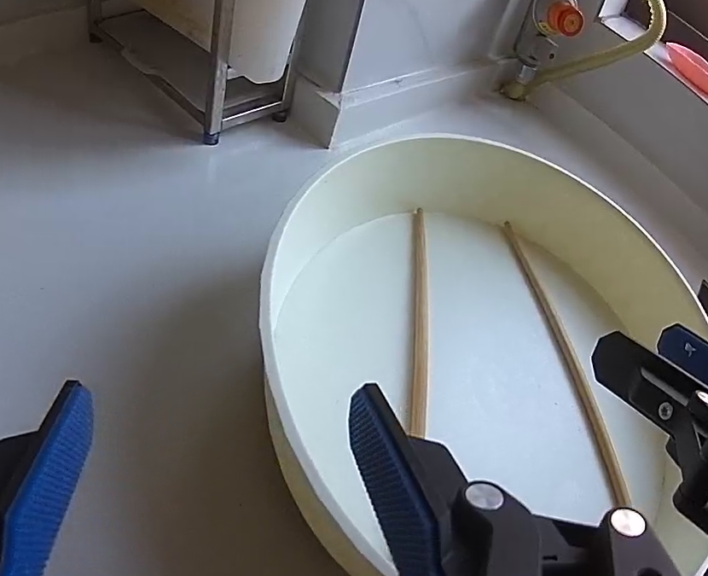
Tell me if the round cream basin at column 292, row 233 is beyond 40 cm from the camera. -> no
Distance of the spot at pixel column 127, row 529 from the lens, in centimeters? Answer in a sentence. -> Along the camera's viewing axis, the spot at pixel column 127, row 529 is 19.8 cm out.
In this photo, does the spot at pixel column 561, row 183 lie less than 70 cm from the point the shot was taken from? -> yes
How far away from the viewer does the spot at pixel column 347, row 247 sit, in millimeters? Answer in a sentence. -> Measured from the camera, the spot at pixel column 347, row 247 is 306 mm away.
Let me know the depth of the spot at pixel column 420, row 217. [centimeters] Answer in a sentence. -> The range from the camera to the spot at pixel column 420, row 217 is 33.7 cm.
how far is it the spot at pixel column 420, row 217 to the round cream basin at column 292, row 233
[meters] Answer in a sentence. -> The distance of the spot at pixel column 420, row 217 from the round cream basin at column 292, row 233 is about 0.124 m.
